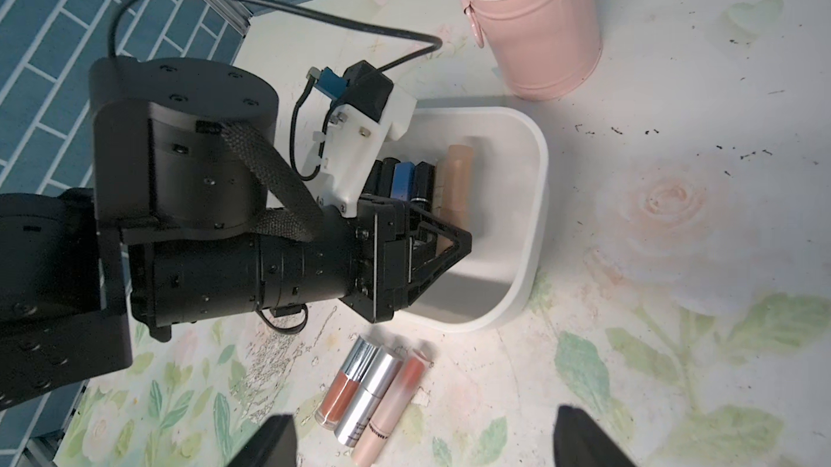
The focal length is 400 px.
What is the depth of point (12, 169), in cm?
53.7
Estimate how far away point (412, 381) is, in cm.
32.1
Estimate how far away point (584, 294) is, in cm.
29.6
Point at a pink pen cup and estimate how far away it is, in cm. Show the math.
Position in the image: (540, 29)
Endpoints: (467, 17), (596, 10)
Size in pixels = sqrt((596 - 467)^2 + (17 - 10)^2) = 129 px
True size: about 10.4 cm
Distance from the camera = focal length * true size / size in pixels = 400 * 10.4 / 129 = 32.2 cm
